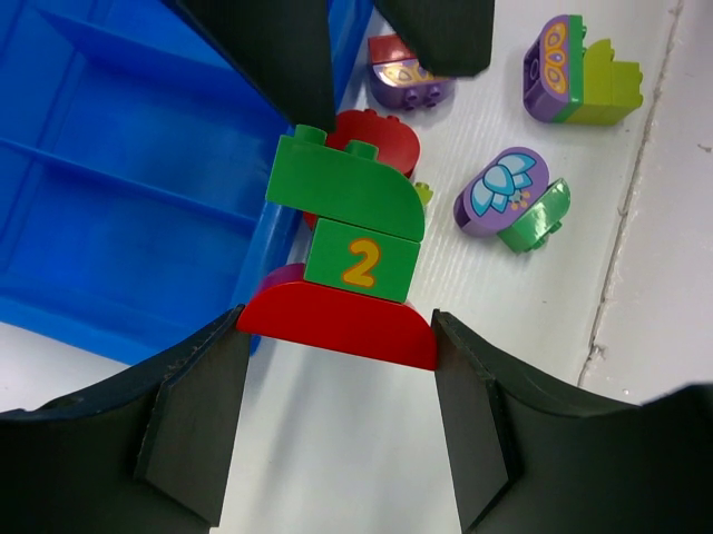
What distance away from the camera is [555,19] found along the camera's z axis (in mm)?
292

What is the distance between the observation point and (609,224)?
1.018ft

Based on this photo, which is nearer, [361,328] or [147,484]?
[147,484]

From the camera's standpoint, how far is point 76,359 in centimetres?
29.7

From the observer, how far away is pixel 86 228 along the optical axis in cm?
30.5

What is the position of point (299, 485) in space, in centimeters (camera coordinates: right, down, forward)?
(-4.1, 14.7, 29.1)

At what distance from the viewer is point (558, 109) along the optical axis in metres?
0.30

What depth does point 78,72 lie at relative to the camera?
310 mm

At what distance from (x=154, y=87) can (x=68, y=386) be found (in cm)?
21.9

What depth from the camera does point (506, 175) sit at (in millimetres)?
282

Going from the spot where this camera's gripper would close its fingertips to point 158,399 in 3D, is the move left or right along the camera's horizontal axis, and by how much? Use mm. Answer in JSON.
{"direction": "left", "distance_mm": 31}

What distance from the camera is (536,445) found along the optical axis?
62 millimetres

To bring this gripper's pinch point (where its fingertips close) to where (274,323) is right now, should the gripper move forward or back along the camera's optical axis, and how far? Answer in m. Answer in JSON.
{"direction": "back", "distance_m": 0.021}

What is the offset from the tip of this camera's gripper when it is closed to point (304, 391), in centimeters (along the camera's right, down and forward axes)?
(-3.2, 6.6, 14.8)

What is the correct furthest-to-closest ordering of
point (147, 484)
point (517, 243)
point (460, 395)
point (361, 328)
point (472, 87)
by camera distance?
point (472, 87)
point (517, 243)
point (361, 328)
point (460, 395)
point (147, 484)

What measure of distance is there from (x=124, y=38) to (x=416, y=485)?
33.8 centimetres

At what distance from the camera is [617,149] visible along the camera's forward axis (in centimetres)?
31.6

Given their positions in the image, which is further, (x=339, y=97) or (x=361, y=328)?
(x=339, y=97)

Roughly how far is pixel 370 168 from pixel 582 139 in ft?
0.85

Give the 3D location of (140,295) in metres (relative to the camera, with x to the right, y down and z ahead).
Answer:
(-0.153, 0.019, 0.301)

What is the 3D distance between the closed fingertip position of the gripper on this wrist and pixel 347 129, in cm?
17.3

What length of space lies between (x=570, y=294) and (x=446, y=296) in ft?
0.29

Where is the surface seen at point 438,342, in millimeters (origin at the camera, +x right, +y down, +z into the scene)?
(24, 23, 137)

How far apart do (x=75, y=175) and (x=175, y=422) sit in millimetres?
292

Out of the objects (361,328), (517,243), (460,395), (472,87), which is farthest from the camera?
(472,87)

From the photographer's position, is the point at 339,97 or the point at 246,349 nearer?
the point at 246,349

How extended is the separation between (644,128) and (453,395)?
0.30 metres
